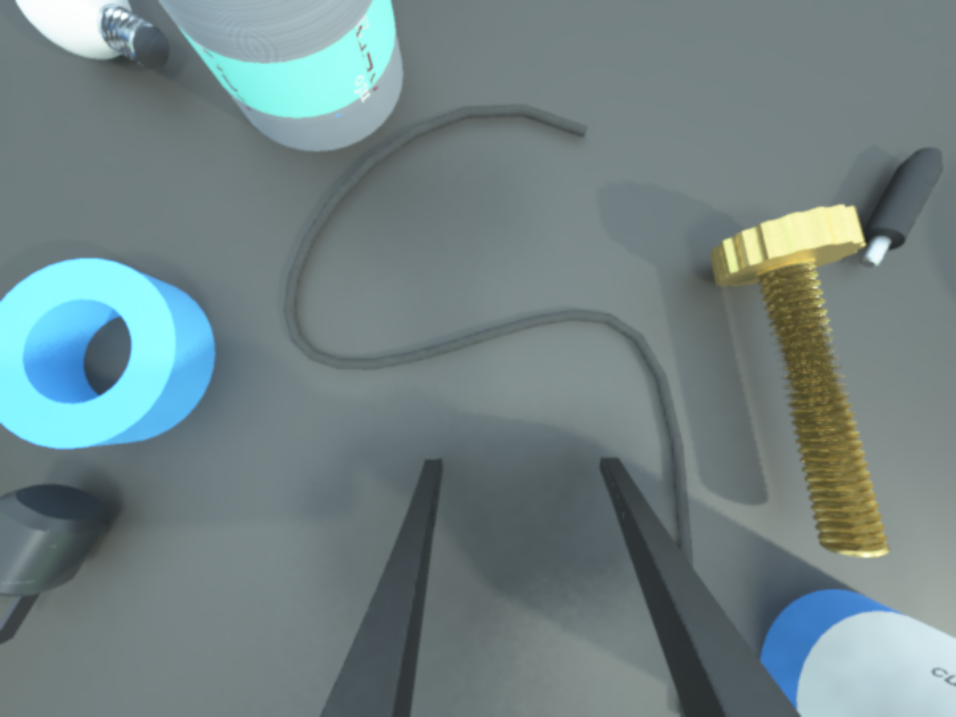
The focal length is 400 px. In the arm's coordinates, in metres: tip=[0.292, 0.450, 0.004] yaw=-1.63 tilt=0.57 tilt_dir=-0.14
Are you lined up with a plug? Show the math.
Plug: at (900, 205)
Going straight down, the gripper lands at: (517, 459)
Error right in the image ~ 0.136 m
Error up in the image ~ 0.087 m
Image right, in the arm's axes = (cos(yaw), sin(yaw)) = (cos(-1.63), sin(-1.63)) = (-0.059, -0.998)
Image up, in the arm's axes = (-sin(yaw), cos(yaw)) = (0.998, -0.059)
Move = error right * image right + error up * image up = 0.136 * (-0.059, -0.998) + 0.087 * (0.998, -0.059) = (0.079, -0.141) m
Goal = tip + move = (0.292, 0.450) + (0.079, -0.141) = (0.371, 0.309) m
Distance to move = sqrt(0.079**2 + (-0.141)**2) = 0.162 m
Lined up (within 0.02 m)? 0.162 >= 0.02, so no
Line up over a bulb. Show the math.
Bulb: at (98, 29)
Going straight down, the gripper lands at: (517, 459)
Error right in the image ~ -0.140 m
Error up in the image ~ 0.144 m
Image right, in the arm's axes = (cos(yaw), sin(yaw)) = (cos(-1.63), sin(-1.63)) = (-0.059, -0.998)
Image up, in the arm's axes = (-sin(yaw), cos(yaw)) = (0.998, -0.059)
Move = error right * image right + error up * image up = -0.140 * (-0.059, -0.998) + 0.144 * (0.998, -0.059) = (0.152, 0.131) m
Goal = tip + move = (0.292, 0.450) + (0.152, 0.131) = (0.444, 0.581) m
Distance to move = sqrt(0.152**2 + 0.131**2) = 0.201 m
Already lined up (within 0.02 m)? 0.201 >= 0.02, so no
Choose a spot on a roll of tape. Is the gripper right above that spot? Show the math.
Roll of tape: at (60, 340)
Going straight down, the gripper lands at: (517, 459)
Error right in the image ~ -0.150 m
Error up in the image ~ 0.041 m
Image right, in the arm's axes = (cos(yaw), sin(yaw)) = (cos(-1.63), sin(-1.63)) = (-0.059, -0.998)
Image up, in the arm's axes = (-sin(yaw), cos(yaw)) = (0.998, -0.059)
Move = error right * image right + error up * image up = -0.150 * (-0.059, -0.998) + 0.041 * (0.998, -0.059) = (0.050, 0.147) m
Goal = tip + move = (0.292, 0.450) + (0.050, 0.147) = (0.342, 0.597) m
Distance to move = sqrt(0.050**2 + 0.147**2) = 0.155 m
Lined up (within 0.02 m)? 0.155 >= 0.02, so no
